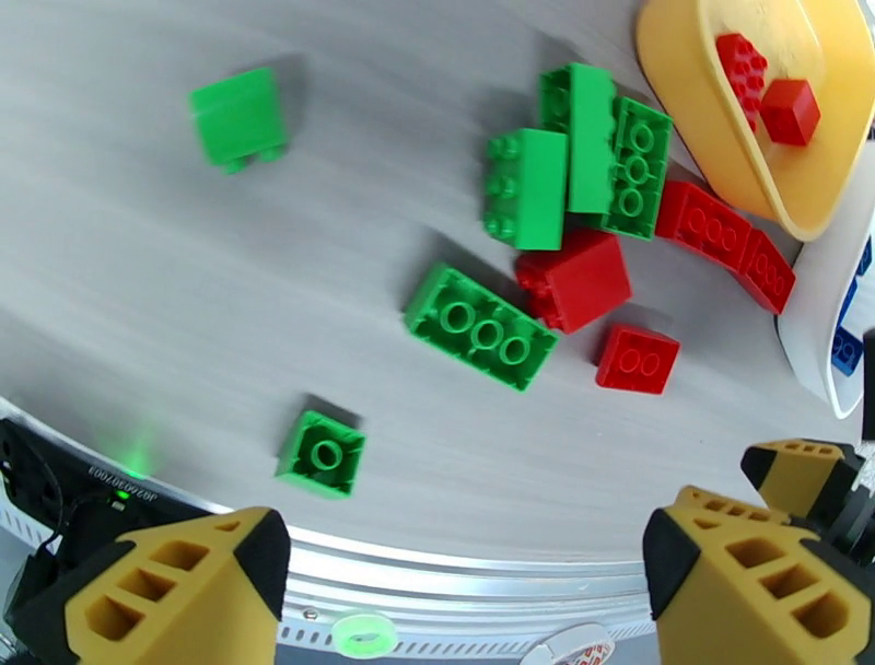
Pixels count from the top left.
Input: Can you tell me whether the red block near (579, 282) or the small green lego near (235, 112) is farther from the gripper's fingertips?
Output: small green lego
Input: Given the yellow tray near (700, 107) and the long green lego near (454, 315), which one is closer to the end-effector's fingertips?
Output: long green lego
